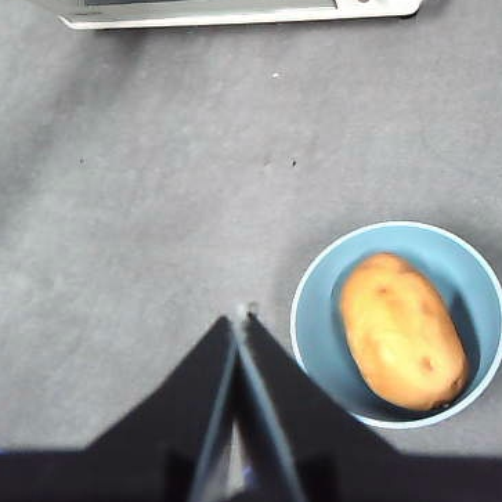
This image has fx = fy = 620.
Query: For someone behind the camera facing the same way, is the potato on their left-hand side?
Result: no
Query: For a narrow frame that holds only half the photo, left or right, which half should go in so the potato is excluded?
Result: left
